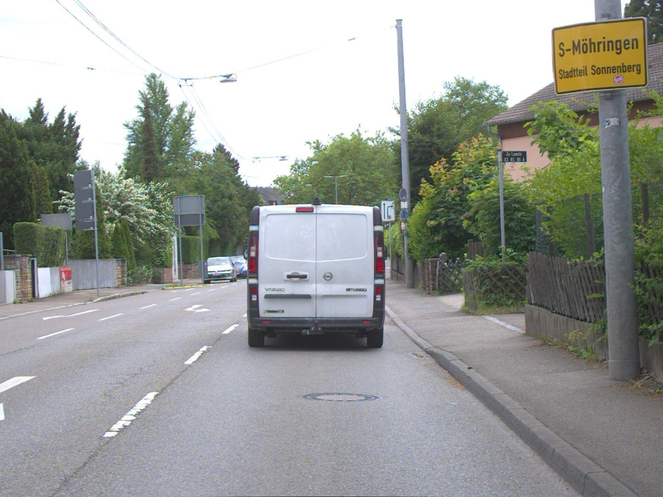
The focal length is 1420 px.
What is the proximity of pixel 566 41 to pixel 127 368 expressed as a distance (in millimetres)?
6373

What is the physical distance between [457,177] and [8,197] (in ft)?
54.2

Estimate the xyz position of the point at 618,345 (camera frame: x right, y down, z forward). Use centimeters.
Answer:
(282, 95, 1400)

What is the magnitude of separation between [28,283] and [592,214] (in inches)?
1117

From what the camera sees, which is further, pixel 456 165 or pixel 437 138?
pixel 437 138

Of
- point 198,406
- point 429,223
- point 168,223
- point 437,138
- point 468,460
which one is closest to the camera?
point 468,460

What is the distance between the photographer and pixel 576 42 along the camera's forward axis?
1249 cm

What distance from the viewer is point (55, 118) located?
76.0 metres

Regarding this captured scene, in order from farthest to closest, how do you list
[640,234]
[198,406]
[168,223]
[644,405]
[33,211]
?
[168,223] > [33,211] > [640,234] > [198,406] > [644,405]

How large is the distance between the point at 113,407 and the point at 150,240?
56772mm

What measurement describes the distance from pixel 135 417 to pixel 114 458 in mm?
2103

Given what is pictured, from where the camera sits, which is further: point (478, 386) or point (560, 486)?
point (478, 386)

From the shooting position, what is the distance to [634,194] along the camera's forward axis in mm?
15293

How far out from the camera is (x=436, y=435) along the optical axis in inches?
422

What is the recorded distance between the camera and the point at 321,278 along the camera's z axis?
1813 cm

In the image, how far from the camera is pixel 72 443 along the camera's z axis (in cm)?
1018

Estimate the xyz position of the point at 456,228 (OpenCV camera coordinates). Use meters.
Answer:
(3.56, -0.56, 40.37)

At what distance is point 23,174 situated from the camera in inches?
1882

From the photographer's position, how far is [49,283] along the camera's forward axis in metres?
44.6

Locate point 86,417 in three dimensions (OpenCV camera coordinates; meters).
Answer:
(-2.02, 1.38, 11.66)

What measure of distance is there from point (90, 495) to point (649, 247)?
760cm

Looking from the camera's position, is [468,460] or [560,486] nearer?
[560,486]

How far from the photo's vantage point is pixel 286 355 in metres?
17.9
